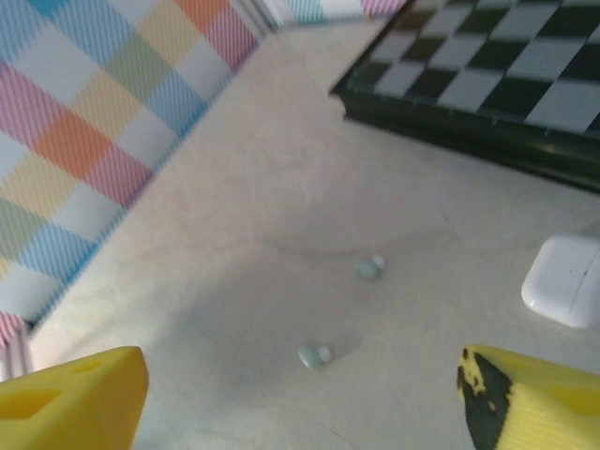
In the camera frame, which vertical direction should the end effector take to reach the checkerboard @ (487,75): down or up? up
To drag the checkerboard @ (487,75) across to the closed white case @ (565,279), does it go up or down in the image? down
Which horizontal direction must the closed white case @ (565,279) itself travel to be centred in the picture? left
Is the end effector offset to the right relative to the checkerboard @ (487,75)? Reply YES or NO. NO
